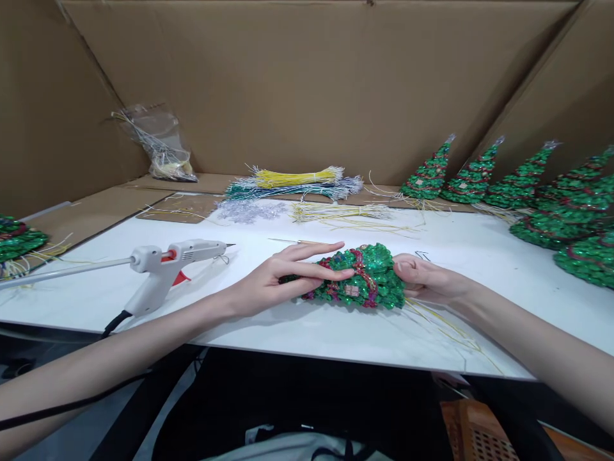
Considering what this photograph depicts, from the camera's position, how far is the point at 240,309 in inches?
7.47

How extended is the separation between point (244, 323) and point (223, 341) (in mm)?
29

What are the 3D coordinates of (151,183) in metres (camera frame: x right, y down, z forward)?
(-0.444, -0.178, 0.573)

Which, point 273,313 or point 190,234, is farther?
point 190,234

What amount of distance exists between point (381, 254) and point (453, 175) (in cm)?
53.2

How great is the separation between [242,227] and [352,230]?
0.22m

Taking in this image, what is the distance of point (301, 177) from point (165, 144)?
0.41m

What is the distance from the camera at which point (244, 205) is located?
1.570 feet

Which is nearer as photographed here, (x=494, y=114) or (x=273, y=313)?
(x=273, y=313)

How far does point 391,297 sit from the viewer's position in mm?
207

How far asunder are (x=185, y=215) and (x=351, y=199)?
399 millimetres

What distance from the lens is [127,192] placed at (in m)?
0.52

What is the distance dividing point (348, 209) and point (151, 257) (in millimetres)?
376

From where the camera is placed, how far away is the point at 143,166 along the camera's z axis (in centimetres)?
61.7

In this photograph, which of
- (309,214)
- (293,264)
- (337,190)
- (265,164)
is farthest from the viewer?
(265,164)

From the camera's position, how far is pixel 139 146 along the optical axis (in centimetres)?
59.3

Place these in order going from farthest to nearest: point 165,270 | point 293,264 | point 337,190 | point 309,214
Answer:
point 337,190 → point 309,214 → point 165,270 → point 293,264

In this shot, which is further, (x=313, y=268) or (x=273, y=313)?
(x=273, y=313)

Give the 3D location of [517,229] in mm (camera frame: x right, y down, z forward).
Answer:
(436, -4, 413)

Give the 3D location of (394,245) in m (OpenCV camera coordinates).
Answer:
(0.164, 0.036, 0.373)

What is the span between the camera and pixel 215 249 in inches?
11.07

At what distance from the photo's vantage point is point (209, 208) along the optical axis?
0.46 metres

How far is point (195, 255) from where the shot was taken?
0.827ft
